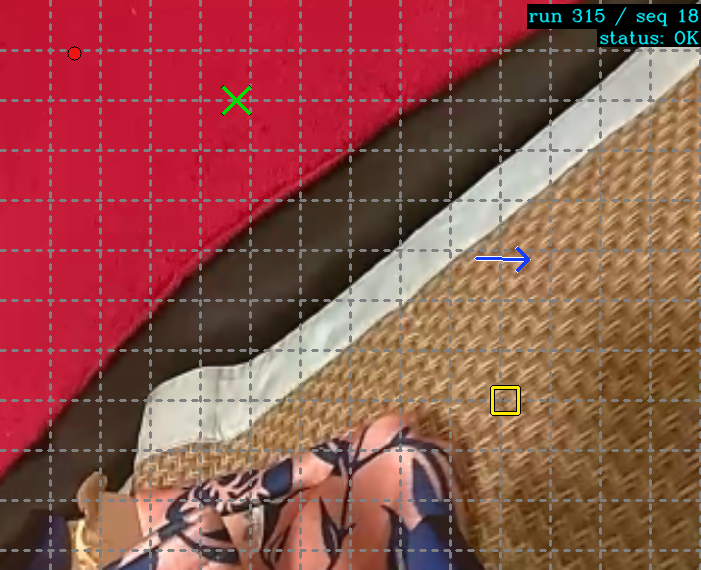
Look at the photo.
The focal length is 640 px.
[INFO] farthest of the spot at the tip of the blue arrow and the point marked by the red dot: the point marked by the red dot
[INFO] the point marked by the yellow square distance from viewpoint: 7.9 inches
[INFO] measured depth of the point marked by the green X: 13.0 inches
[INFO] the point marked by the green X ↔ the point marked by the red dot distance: 4.2 inches
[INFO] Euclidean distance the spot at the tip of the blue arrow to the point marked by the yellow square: 2.1 inches
